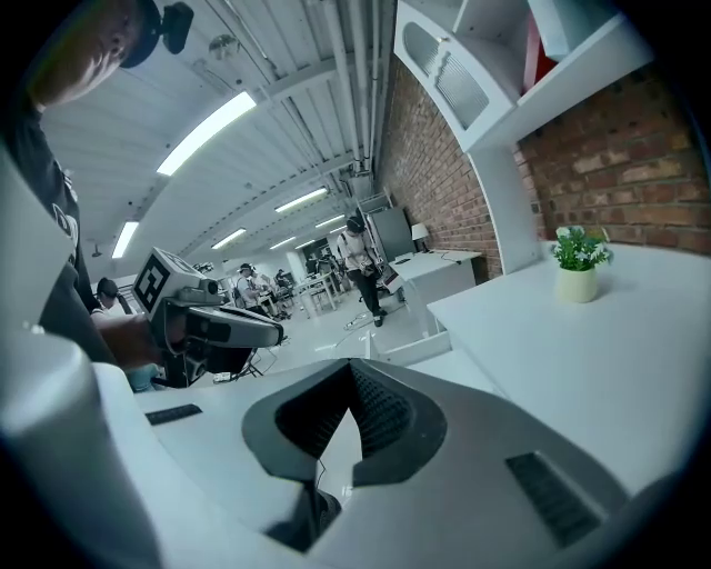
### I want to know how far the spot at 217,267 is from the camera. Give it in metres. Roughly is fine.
4.2

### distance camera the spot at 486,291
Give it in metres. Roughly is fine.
0.5

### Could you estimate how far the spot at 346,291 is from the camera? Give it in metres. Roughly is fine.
4.5

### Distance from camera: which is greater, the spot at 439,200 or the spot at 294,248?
spot at 294,248

